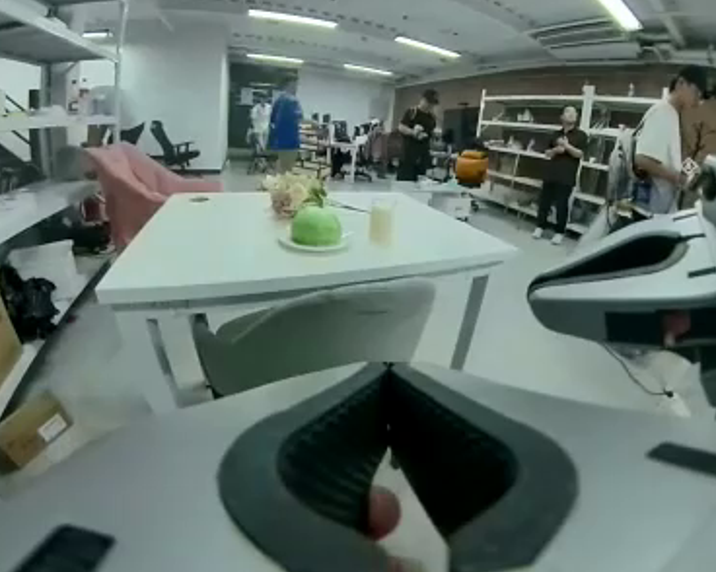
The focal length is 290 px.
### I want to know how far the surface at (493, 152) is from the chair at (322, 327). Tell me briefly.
Roughly 16.0 feet.

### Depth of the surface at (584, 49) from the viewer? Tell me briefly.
Estimated at 7.7 feet.

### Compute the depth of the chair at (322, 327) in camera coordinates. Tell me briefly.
Its depth is about 1.3 feet.

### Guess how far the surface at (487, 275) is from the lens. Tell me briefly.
The camera is 2.2 feet from the surface at (487, 275).

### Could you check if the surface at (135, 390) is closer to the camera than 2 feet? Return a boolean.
false

